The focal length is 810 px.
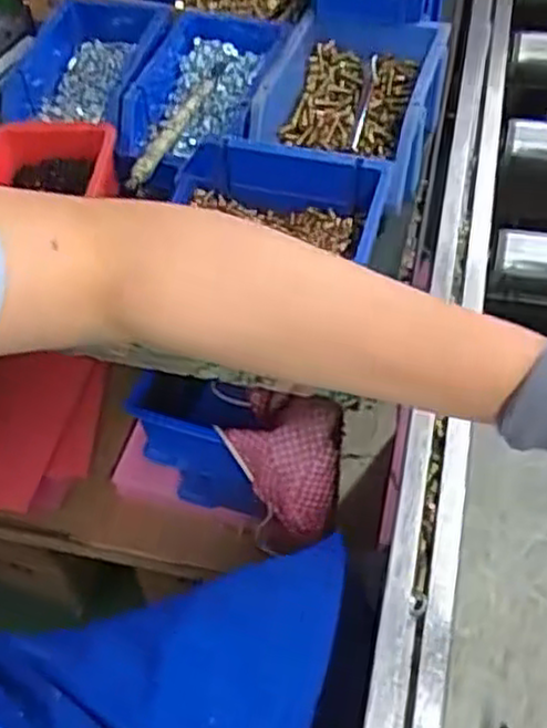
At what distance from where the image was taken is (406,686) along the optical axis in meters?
0.452

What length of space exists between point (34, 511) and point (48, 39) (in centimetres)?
48.2

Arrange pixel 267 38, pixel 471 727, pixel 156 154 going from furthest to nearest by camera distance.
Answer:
pixel 267 38, pixel 156 154, pixel 471 727

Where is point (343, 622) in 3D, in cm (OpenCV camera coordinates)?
(5.0, 18.5, 57.8)

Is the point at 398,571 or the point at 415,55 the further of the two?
the point at 415,55

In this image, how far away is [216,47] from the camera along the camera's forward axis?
69.3 cm

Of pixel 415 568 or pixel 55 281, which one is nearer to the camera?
pixel 55 281

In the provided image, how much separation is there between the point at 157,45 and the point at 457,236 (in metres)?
0.299

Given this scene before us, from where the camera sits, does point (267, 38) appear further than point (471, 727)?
Yes

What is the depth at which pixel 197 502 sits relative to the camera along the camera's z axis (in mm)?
858

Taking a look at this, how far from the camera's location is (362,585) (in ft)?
1.937

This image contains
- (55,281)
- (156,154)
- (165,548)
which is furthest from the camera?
(165,548)

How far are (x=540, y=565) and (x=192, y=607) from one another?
0.799 feet

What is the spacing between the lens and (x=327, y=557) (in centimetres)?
60.0

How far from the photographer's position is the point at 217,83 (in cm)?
67.8

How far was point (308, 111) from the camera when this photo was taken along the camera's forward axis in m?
0.656

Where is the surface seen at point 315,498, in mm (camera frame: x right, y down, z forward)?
(35, 115, 689)

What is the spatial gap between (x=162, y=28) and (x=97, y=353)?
0.306m

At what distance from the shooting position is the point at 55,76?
702 mm

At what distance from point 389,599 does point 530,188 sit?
46.5cm

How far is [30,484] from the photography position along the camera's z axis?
991 millimetres

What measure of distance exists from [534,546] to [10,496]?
0.697 m

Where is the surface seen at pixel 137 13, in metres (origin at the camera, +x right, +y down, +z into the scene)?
(-0.122, -0.315, 0.725)
